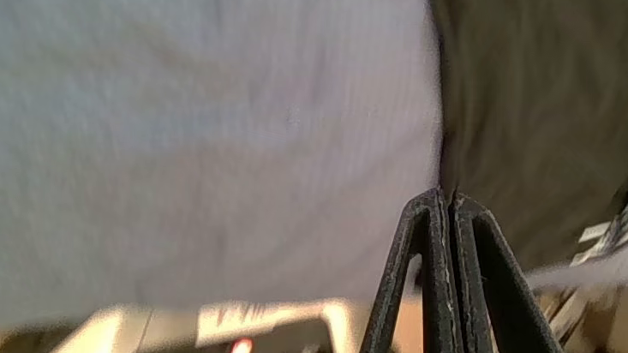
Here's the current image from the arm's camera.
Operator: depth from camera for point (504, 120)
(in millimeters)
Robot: 342mm
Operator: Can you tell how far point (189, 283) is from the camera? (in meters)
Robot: 0.295m
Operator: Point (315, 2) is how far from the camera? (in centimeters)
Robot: 27.7cm
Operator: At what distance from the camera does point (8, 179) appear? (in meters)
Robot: 0.237m
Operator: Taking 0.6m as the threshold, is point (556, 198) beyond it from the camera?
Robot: no
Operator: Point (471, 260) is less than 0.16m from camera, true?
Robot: yes
